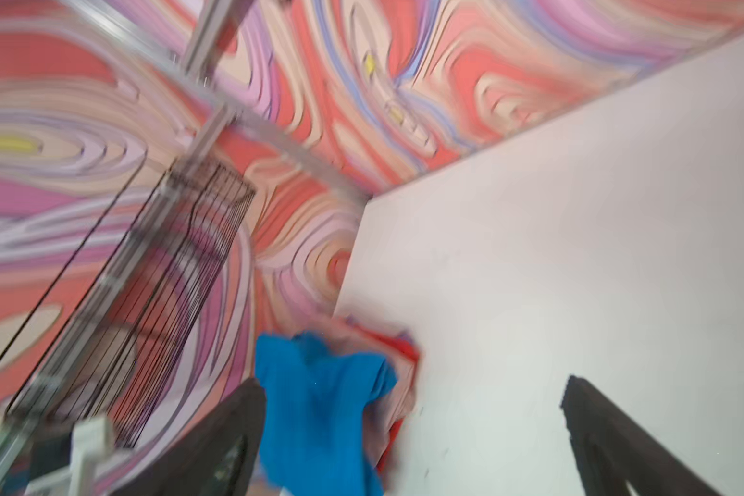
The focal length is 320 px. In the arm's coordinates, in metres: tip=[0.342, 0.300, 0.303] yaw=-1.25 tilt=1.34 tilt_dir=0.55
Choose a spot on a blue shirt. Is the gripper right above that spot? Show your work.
Blue shirt: at (323, 404)
Going straight down, the gripper lands at: (678, 489)
Error right in the picture ≈ -0.355 m
Error up in the picture ≈ 0.107 m
Picture right, in the arm's axes = (cos(yaw), sin(yaw)) = (cos(-1.25), sin(-1.25)) = (0.315, -0.949)
Picture up, in the arm's axes = (-sin(yaw), cos(yaw)) = (0.949, 0.315)
Move = error right · picture right + error up · picture up = -0.355 · (0.315, -0.949) + 0.107 · (0.949, 0.315) = (-0.010, 0.371) m
Goal = tip + move = (0.342, 0.300) + (-0.010, 0.371) = (0.332, 0.671) m
Distance to move = √((-0.010)² + 0.371²) = 0.371 m
Lined up (within 0.02 m)? 0.371 ≥ 0.02, so no
